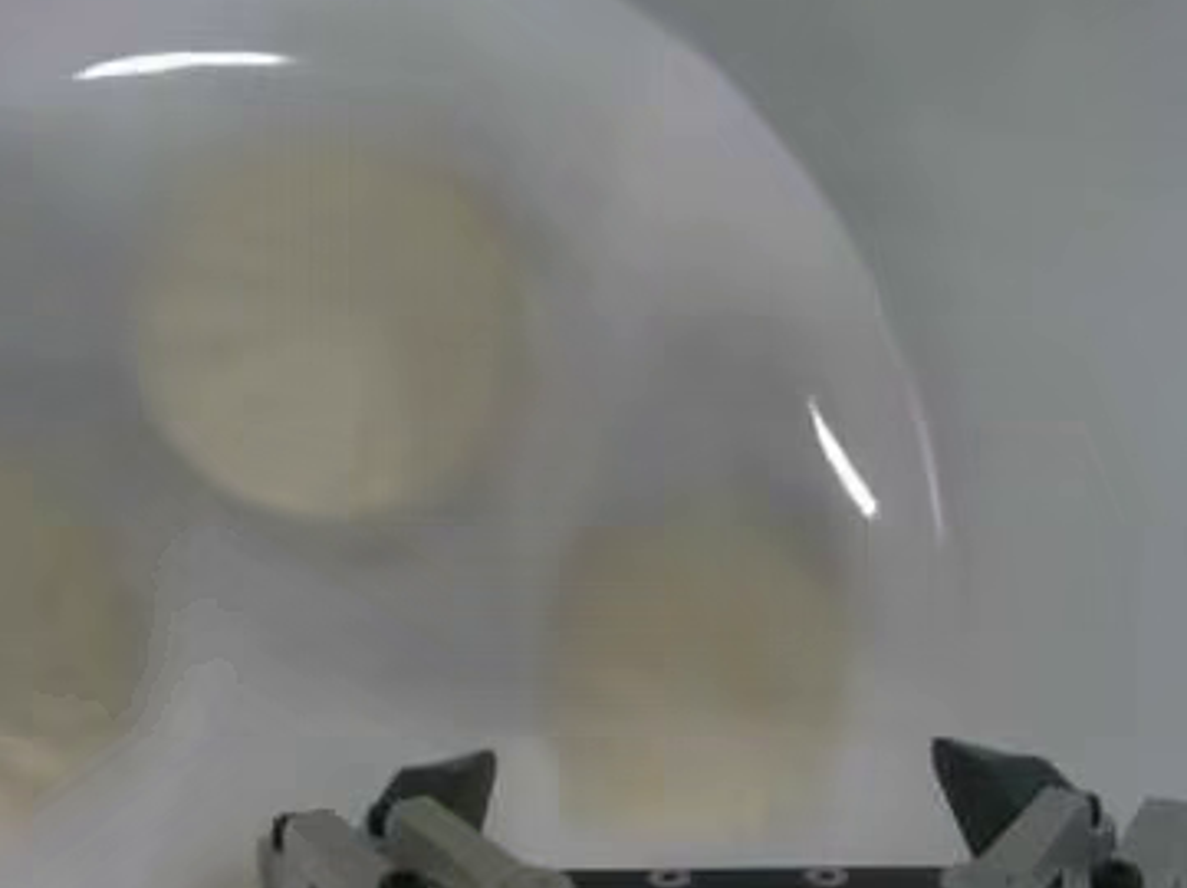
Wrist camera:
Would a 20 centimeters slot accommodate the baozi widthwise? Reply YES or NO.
YES
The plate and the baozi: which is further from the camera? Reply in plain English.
Out of the plate and the baozi, the one further from the camera is the plate.
